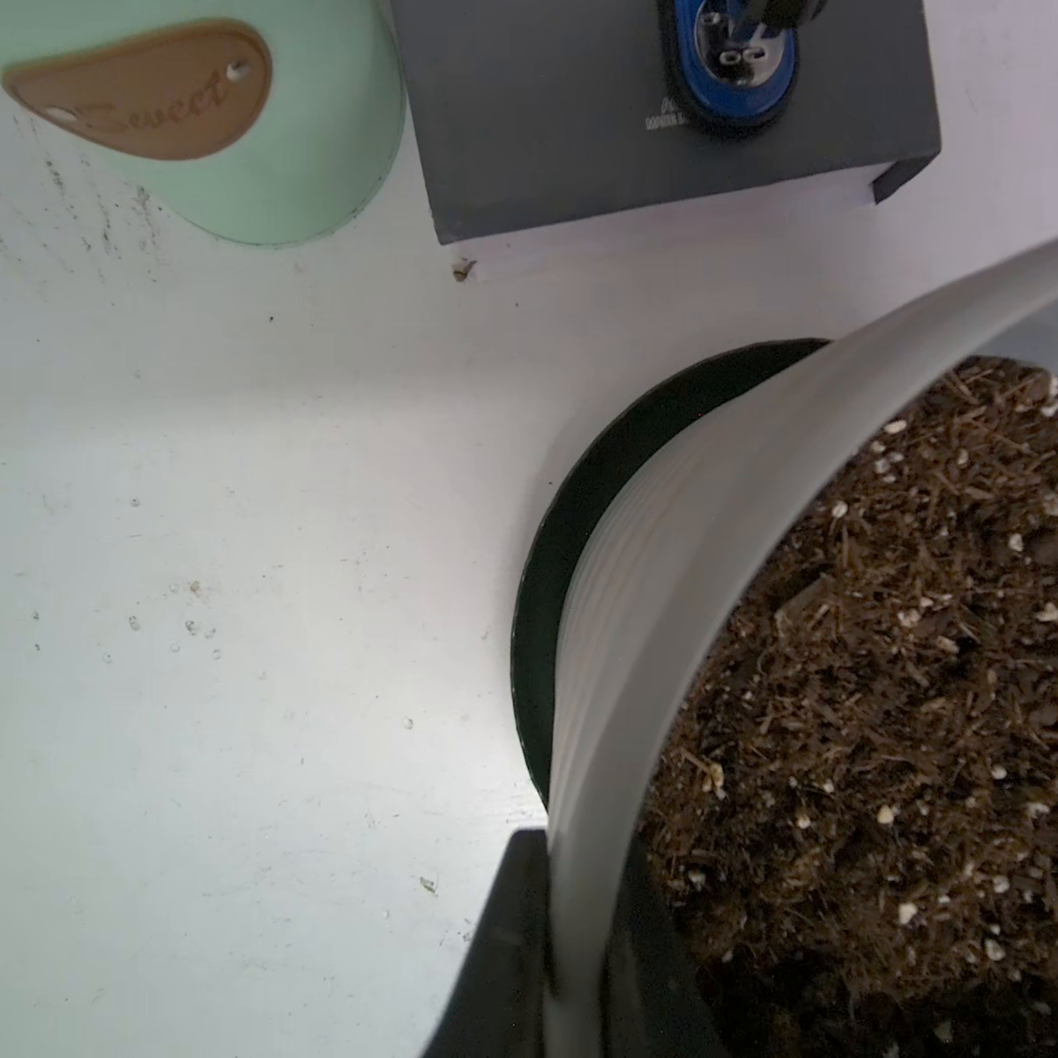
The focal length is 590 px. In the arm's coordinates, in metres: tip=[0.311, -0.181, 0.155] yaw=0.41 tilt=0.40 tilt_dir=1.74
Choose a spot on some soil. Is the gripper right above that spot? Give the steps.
Soil: at (979, 813)
Spot straight below the gripper: (580, 857)
Error right in the image: about 0.103 m
Error up in the image: about -0.022 m, after correcting for the viewing angle (in raw pixels, the point is above the landing spot)
Image right, in the arm's axes = (cos(yaw), sin(yaw)) = (cos(0.41), sin(0.41)) = (0.917, 0.399)
Image up, in the arm's axes = (-sin(yaw), cos(yaw)) = (-0.399, 0.917)
Move = error right * image right + error up * image up = 0.103 * (0.917, 0.399) + (-0.022) * (-0.399, 0.917) = (0.103, 0.021) m
Target = tip + move = (0.311, -0.181) + (0.103, 0.021) = (0.414, -0.160) m
Distance to move = sqrt(0.103^2 + 0.021^2) = 0.105 m
Lined up (within 0.02 m)? 0.105 >= 0.02, so no
